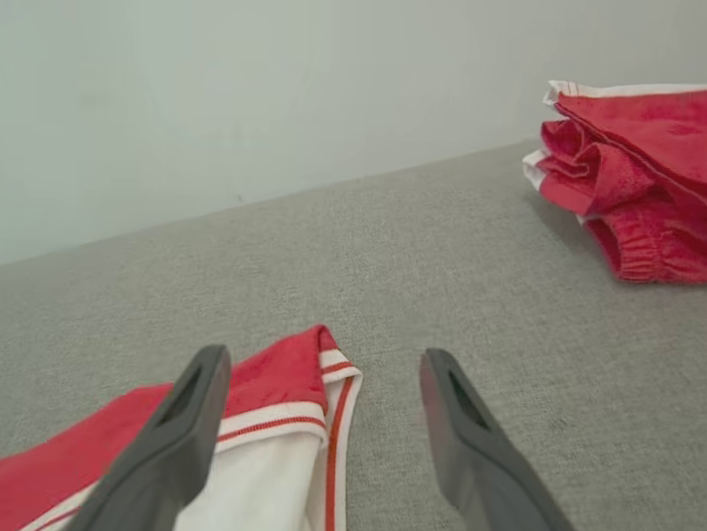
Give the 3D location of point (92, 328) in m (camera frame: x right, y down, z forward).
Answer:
(-0.168, 0.039, 0.301)

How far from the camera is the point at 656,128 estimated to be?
10.94 inches

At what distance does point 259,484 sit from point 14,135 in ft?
2.314

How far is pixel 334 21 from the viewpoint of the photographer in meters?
0.631

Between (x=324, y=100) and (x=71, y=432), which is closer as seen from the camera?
(x=71, y=432)

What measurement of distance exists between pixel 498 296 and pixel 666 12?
602 mm

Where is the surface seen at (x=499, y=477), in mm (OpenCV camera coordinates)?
(23, 34, 75)

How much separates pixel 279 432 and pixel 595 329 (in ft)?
0.498

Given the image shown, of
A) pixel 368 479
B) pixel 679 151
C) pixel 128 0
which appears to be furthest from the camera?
pixel 128 0

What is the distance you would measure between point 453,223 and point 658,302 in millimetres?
130

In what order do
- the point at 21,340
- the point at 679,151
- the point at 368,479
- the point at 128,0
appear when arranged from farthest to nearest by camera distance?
the point at 128,0 > the point at 21,340 > the point at 679,151 > the point at 368,479

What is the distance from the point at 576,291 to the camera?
25.0cm

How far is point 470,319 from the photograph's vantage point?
0.246m

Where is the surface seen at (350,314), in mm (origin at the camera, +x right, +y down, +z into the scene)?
(-2, 26, 263)

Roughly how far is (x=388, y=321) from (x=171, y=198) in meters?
0.566

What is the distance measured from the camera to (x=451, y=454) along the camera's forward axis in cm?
8.5

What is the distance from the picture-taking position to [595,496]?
0.163 meters

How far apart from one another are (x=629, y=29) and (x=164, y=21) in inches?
22.71

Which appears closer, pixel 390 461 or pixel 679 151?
pixel 390 461

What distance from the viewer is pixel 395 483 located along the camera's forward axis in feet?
0.584

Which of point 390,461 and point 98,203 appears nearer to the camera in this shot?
point 390,461

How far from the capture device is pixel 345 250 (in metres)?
0.323

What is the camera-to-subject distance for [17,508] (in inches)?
6.76
